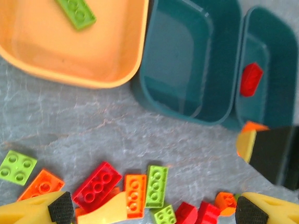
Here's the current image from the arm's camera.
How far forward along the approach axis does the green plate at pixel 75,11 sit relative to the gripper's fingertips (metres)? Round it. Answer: 0.25 m ahead.
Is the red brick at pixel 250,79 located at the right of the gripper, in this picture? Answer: yes
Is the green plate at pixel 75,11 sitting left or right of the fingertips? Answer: Left, no doubt.
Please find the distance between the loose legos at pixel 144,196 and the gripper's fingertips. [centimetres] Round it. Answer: 23 cm from the fingertips.
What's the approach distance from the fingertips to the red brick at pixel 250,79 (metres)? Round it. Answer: It's 0.35 m.
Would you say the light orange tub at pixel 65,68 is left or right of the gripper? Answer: Left, that's it.
